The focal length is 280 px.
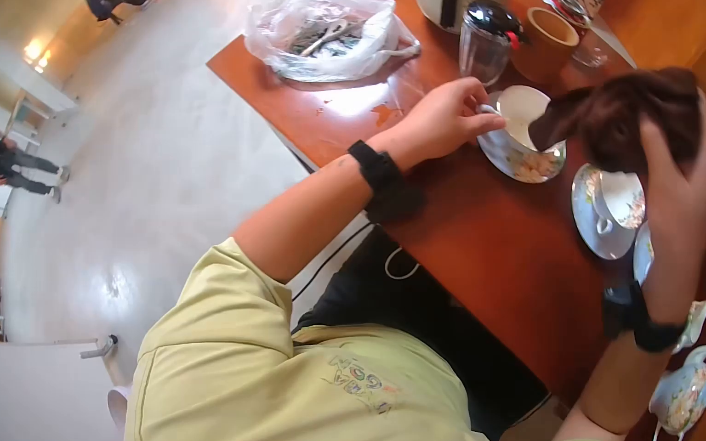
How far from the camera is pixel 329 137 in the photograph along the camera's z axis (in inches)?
15.36

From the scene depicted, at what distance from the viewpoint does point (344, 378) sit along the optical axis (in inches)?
9.15

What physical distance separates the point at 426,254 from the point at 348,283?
0.709ft

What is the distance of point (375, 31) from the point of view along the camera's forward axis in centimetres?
36.0

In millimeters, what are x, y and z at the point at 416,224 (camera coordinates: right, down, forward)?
(78, 5, 339)

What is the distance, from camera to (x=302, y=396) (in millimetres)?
184

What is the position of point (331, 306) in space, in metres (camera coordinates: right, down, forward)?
(-0.039, 0.155, 0.493)

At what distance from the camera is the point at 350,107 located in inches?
15.61

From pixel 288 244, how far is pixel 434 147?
0.641ft

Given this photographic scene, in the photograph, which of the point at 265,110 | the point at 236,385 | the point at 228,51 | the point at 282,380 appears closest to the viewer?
the point at 236,385

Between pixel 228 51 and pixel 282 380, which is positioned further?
pixel 228 51

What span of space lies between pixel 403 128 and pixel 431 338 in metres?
0.337

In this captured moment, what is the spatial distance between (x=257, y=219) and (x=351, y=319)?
259 millimetres

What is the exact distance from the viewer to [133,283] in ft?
3.858

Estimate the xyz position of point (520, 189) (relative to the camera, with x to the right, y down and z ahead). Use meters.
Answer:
(0.220, -0.041, 0.324)

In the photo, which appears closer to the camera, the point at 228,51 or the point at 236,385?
the point at 236,385

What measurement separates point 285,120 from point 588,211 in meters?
0.477

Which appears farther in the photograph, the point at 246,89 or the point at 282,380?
the point at 246,89

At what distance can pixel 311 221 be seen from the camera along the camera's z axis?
1.005 feet

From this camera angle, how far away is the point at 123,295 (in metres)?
1.140

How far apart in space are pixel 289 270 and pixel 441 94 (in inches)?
10.89

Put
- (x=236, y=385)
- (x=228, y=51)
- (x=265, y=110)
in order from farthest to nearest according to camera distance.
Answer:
1. (x=228, y=51)
2. (x=265, y=110)
3. (x=236, y=385)

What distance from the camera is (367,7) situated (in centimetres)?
39.2
